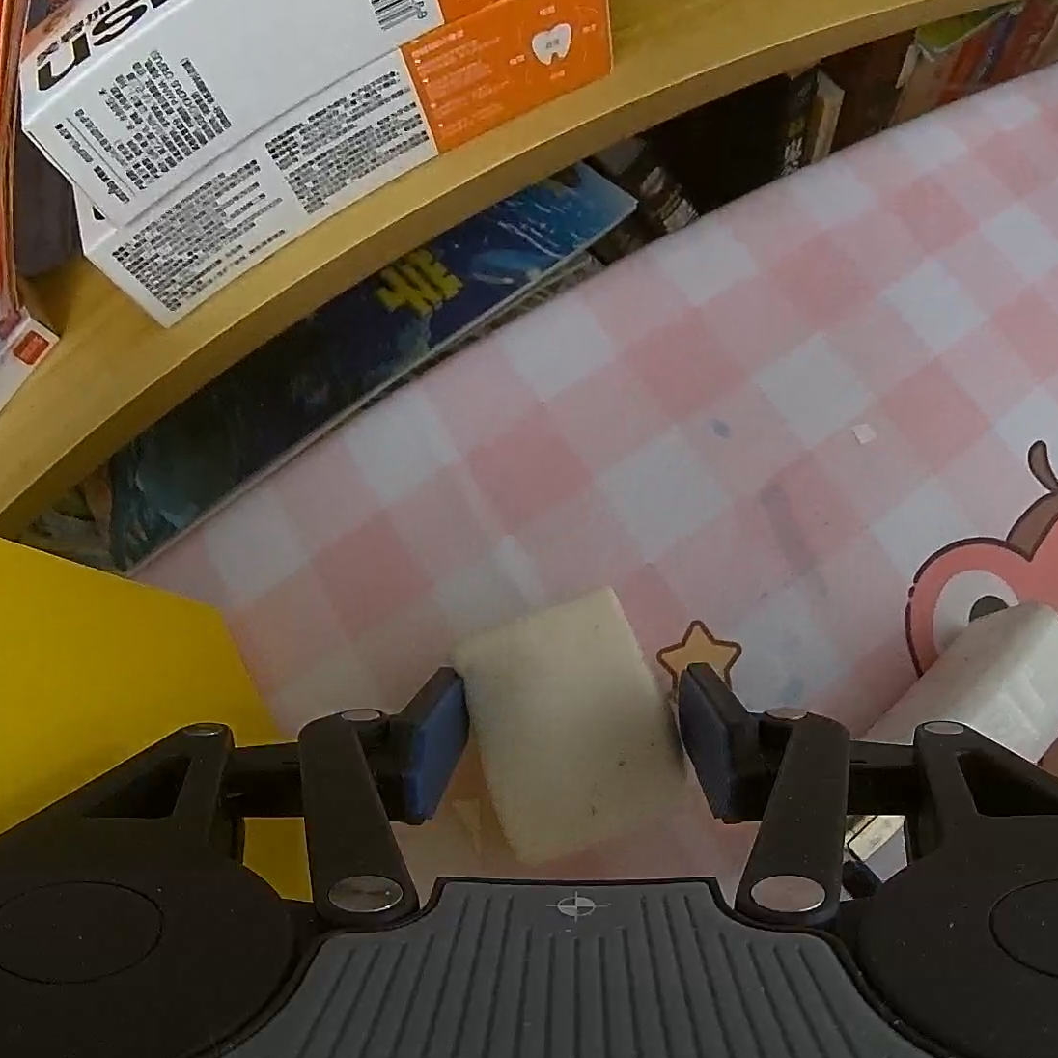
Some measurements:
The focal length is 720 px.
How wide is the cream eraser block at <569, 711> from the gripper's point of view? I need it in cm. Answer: 4.1
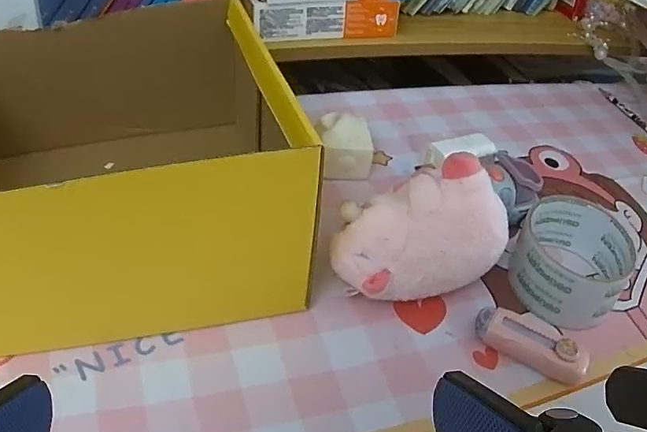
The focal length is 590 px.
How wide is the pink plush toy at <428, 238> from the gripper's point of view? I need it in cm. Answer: 6.7
